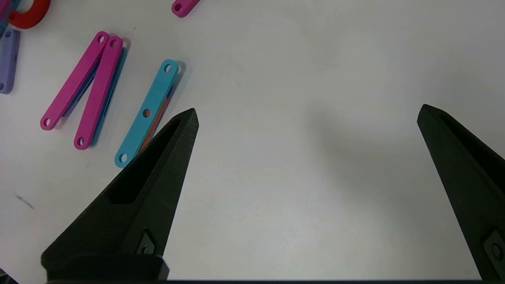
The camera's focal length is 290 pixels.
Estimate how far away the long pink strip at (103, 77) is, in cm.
31.4
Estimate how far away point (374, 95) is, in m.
0.246
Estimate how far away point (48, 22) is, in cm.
36.7
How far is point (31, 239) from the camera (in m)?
0.312
